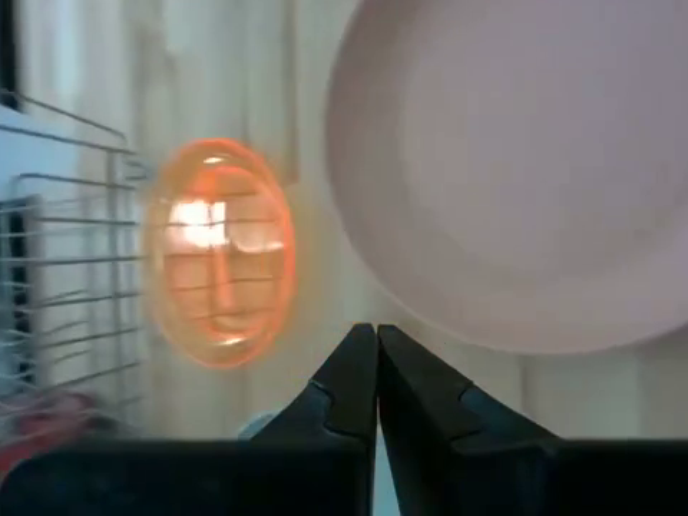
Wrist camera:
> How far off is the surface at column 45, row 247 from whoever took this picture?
48.3 cm
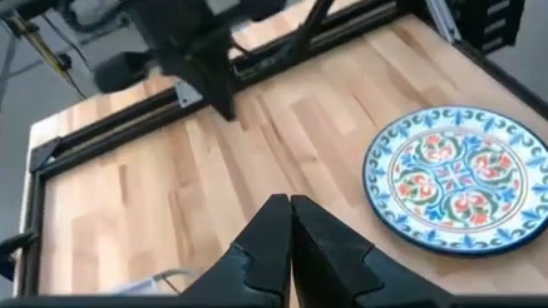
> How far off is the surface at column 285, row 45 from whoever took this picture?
70.7 cm
